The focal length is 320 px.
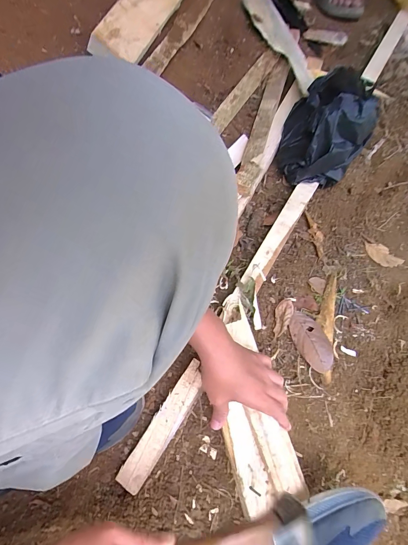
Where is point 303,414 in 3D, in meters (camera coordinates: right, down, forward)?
(0.160, 0.228, 0.513)

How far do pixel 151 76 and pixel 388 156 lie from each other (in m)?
0.774

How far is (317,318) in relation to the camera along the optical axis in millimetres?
577

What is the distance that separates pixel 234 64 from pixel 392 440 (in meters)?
0.877

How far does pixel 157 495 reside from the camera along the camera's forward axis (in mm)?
436

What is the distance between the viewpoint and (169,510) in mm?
430

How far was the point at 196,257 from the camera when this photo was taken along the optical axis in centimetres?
12.2

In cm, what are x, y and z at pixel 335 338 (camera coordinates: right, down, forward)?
(23.4, 11.7, 56.8)

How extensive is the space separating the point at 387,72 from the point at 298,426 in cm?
87.7

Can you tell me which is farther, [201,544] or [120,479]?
[120,479]

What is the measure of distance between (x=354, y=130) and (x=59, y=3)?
2.161ft

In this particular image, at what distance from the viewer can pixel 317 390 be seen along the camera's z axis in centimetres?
53.0

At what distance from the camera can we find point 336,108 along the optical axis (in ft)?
1.807

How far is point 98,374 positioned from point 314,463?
0.493m

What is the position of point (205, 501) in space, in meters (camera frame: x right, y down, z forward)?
(0.002, 0.319, 0.445)

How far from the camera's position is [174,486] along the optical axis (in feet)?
1.447

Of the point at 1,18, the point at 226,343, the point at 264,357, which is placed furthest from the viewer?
the point at 1,18

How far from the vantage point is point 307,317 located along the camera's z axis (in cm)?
57.5

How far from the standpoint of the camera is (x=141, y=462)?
17.08 inches

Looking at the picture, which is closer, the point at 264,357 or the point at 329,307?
the point at 264,357

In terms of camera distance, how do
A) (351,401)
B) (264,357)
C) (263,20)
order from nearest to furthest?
(264,357) < (351,401) < (263,20)

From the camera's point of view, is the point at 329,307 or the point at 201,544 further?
the point at 329,307

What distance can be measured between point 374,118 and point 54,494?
0.768m
